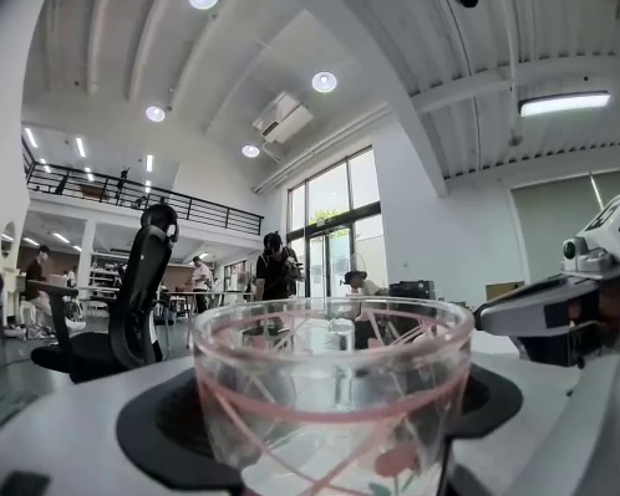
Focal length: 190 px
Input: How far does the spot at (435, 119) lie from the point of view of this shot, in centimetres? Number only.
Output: 169.7
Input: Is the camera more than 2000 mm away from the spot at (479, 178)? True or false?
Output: True
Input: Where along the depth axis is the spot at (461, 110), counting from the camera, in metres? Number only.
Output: 1.453
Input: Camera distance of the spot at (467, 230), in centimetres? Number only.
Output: 251.1
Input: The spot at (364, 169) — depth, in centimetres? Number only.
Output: 465.5
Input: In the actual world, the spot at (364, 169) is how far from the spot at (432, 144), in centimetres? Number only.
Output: 271.2
